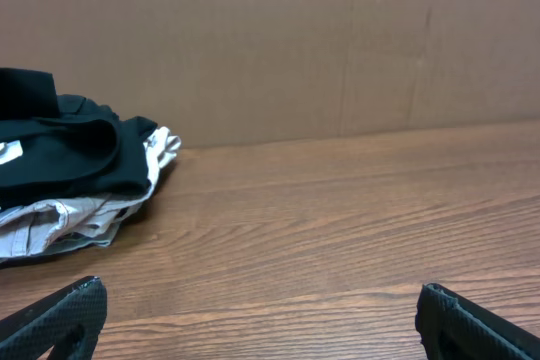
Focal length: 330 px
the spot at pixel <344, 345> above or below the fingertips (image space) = below
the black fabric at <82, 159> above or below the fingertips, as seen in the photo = above
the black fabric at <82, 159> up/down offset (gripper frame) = 4.7 cm down
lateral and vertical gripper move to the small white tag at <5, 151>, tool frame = 23.6 cm to the left / 3.3 cm down
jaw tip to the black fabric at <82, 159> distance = 28.4 cm
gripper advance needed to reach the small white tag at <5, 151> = 20.3 cm
